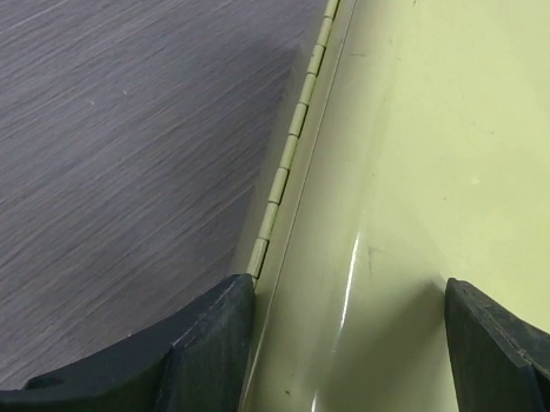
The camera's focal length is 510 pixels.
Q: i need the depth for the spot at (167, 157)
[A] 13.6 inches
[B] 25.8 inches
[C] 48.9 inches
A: A
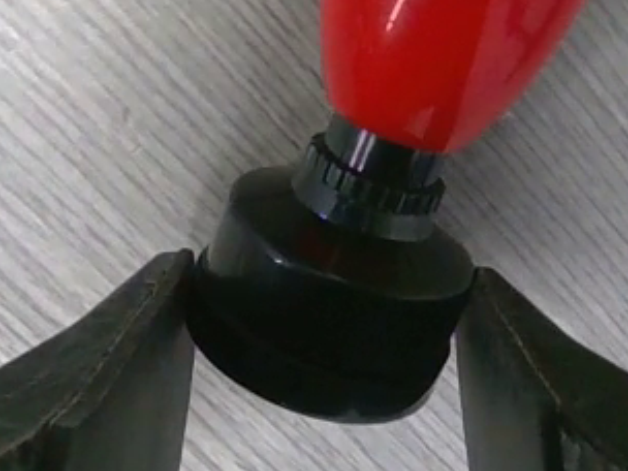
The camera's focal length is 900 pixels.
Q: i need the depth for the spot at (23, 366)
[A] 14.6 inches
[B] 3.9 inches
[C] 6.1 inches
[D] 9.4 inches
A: B
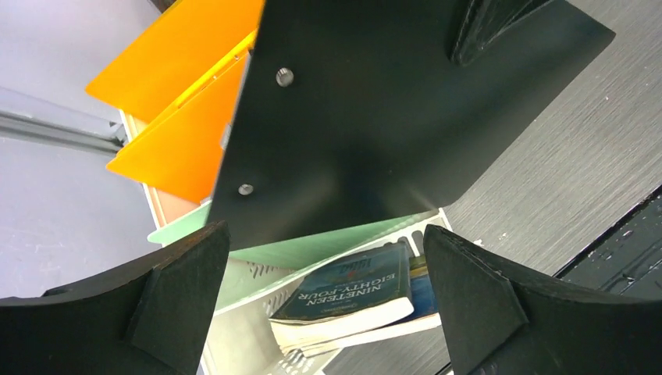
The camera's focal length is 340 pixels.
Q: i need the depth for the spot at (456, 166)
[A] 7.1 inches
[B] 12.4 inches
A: B
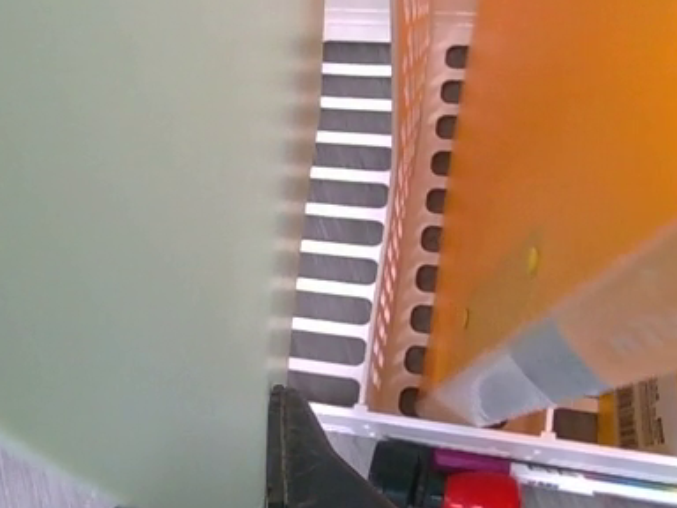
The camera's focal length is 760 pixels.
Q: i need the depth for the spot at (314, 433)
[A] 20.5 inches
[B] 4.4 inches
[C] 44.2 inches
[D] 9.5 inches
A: B
